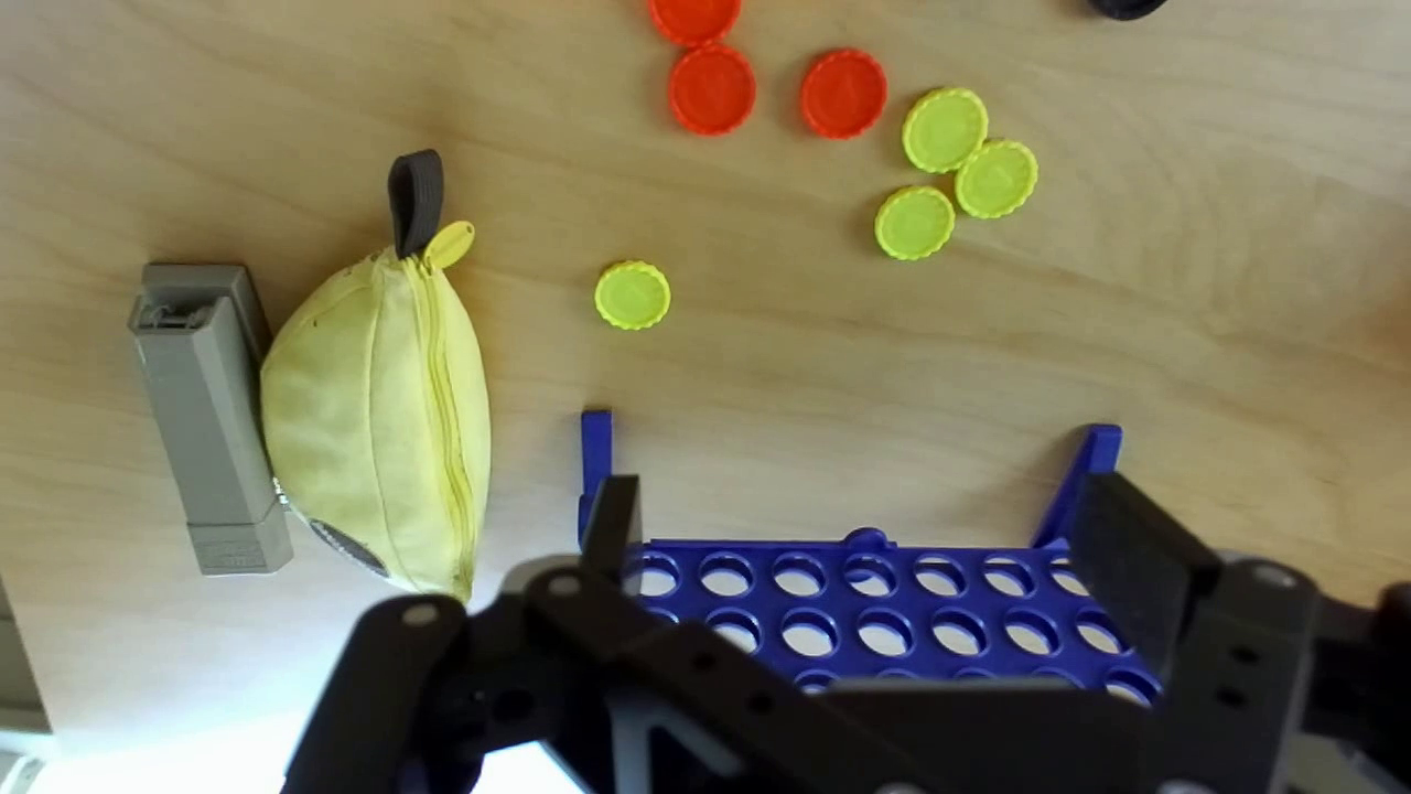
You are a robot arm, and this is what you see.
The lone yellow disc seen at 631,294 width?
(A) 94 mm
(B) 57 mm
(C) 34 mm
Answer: C
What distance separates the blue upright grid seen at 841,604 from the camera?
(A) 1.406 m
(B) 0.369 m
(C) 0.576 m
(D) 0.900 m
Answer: B
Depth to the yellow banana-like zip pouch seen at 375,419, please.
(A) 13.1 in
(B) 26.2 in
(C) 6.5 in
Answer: A
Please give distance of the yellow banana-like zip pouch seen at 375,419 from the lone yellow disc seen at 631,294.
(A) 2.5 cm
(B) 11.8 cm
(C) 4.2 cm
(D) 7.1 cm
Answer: B
